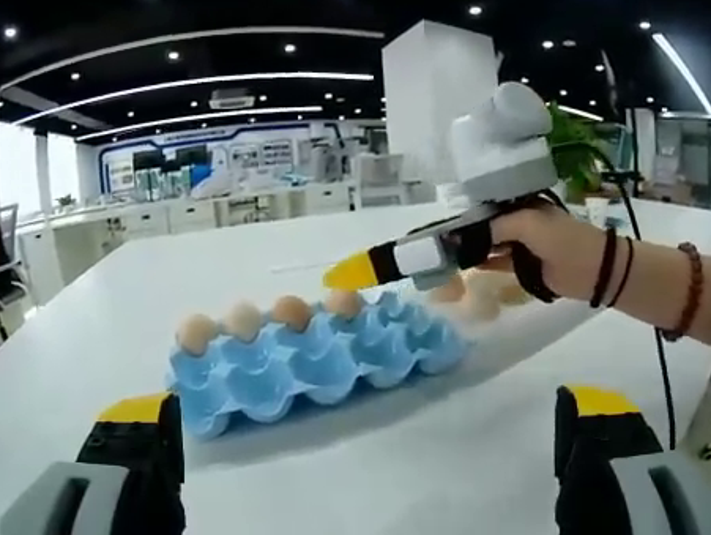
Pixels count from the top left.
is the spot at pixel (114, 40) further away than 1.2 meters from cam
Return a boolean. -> True
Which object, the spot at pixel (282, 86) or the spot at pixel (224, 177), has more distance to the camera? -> The spot at pixel (282, 86).
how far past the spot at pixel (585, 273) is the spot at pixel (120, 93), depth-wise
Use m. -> 3.75 meters.
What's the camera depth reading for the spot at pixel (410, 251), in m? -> 0.24 meters.
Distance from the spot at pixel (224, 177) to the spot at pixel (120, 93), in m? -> 3.41 meters.
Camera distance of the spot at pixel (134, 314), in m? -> 0.41 meters.
